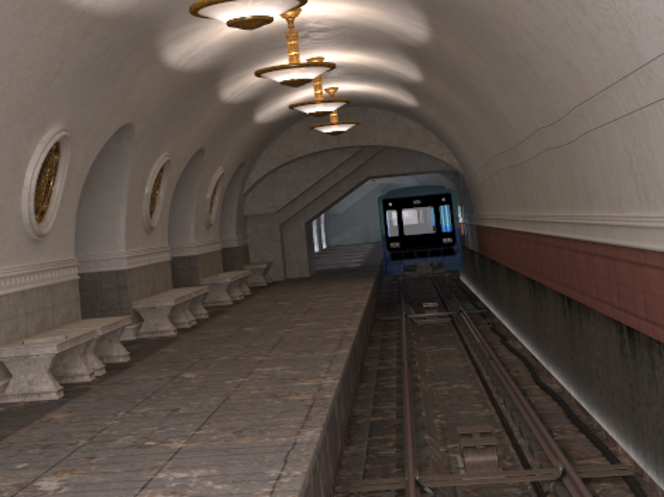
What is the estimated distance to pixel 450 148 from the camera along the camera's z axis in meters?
28.7

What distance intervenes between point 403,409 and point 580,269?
308 centimetres

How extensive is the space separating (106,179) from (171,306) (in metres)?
1.98

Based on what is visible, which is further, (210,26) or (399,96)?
(399,96)

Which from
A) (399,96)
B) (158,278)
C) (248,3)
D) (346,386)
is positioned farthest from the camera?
(399,96)

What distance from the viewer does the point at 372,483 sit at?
36.8 feet

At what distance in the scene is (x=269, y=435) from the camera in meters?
8.48

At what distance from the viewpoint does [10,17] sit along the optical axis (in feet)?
31.9

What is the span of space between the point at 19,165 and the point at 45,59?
1267 millimetres

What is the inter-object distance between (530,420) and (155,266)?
24.7 feet

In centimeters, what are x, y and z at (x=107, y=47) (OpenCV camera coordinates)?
(-229, -206, 1257)

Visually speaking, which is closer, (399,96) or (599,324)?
(599,324)

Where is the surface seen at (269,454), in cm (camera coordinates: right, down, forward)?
(-39, 126, 781)

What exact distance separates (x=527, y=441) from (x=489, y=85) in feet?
14.9

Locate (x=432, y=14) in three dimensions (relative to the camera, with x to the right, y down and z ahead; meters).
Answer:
(1.09, -2.55, 13.60)

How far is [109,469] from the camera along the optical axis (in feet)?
25.3

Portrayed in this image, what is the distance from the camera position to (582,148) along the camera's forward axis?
11580mm

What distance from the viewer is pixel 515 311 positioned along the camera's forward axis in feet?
75.5

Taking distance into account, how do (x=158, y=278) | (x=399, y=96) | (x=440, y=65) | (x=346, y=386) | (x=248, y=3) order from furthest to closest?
(x=399, y=96), (x=158, y=278), (x=440, y=65), (x=346, y=386), (x=248, y=3)

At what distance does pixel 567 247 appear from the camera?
14.1 metres

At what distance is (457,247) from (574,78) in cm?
2475

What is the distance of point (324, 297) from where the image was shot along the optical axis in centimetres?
2289
